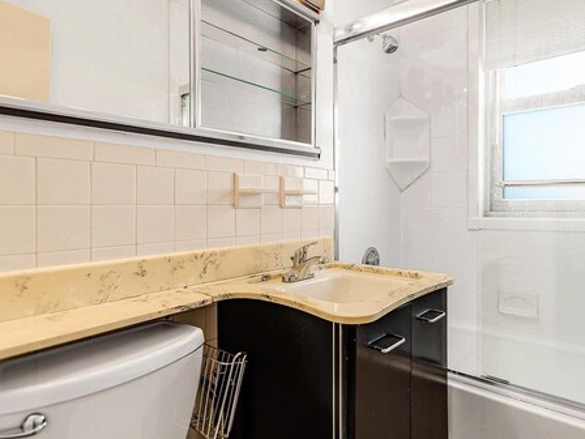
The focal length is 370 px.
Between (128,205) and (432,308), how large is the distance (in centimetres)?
96

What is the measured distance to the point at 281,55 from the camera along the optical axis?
1540 millimetres

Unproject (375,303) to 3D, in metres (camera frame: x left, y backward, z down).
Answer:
(-0.22, -0.94, 0.22)

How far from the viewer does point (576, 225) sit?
61.0 inches

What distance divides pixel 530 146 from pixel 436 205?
56 centimetres

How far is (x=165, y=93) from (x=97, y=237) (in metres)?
0.46

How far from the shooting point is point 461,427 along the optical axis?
140cm

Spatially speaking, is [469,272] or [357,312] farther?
[469,272]

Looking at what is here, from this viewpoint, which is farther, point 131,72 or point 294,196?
point 294,196

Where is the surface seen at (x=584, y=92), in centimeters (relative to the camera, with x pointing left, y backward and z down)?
(-132, -153, -57)

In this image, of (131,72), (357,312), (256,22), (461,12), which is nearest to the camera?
(357,312)

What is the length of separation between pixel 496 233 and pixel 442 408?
97cm

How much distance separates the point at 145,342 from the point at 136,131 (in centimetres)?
57

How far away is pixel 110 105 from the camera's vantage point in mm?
1029

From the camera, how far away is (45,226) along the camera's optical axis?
0.92 m

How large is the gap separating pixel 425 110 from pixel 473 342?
128 cm

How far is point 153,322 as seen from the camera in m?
1.04

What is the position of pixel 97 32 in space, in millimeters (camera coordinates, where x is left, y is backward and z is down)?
(519, -1025, -506)

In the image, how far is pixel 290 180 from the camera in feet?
4.94

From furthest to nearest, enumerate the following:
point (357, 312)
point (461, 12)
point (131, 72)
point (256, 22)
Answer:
point (461, 12) → point (256, 22) → point (131, 72) → point (357, 312)

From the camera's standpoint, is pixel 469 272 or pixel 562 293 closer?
pixel 562 293

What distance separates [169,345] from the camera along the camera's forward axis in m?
0.87

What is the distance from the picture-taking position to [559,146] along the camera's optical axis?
1.62m
